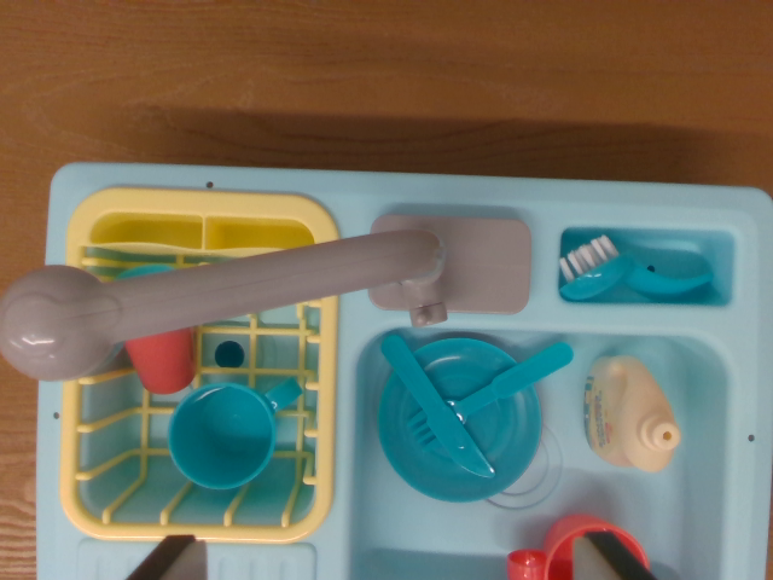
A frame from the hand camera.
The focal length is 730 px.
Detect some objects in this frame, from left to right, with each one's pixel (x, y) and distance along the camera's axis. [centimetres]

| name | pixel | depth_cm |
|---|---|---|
| gray toy faucet | [57, 323] | 19.7 |
| yellow dish rack | [118, 480] | 41.6 |
| red cup | [163, 363] | 40.9 |
| blue cup | [222, 435] | 43.9 |
| blue knife | [446, 425] | 44.0 |
| blue plate | [507, 431] | 44.7 |
| blue fork | [523, 375] | 43.9 |
| red cup | [561, 537] | 42.5 |
| blue scrub brush | [591, 270] | 38.1 |
| beige soap bottle | [629, 418] | 37.4 |
| light blue toy sink | [704, 517] | 42.1 |

